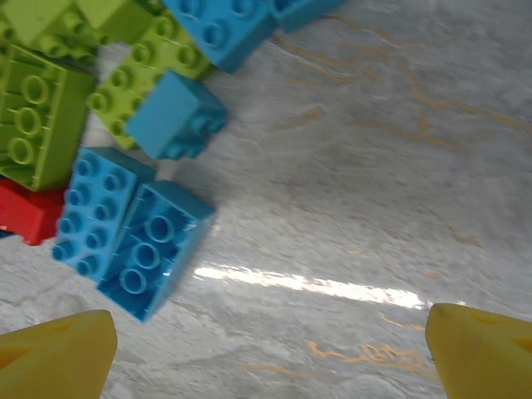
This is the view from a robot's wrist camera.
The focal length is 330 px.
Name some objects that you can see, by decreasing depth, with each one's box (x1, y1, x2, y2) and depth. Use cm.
green toy brick: [0, 45, 95, 191]; 15.8 cm
blue toy brick: [97, 180, 214, 323]; 15.6 cm
red toy brick: [0, 180, 66, 245]; 15.4 cm
blue toy brick: [52, 147, 155, 282]; 15.1 cm
green toy brick: [87, 11, 214, 150]; 14.6 cm
green toy brick: [3, 0, 112, 65]; 13.9 cm
green toy brick: [76, 0, 153, 44]; 13.7 cm
blue toy brick: [164, 0, 277, 72]; 13.0 cm
blue toy brick: [126, 71, 228, 160]; 12.8 cm

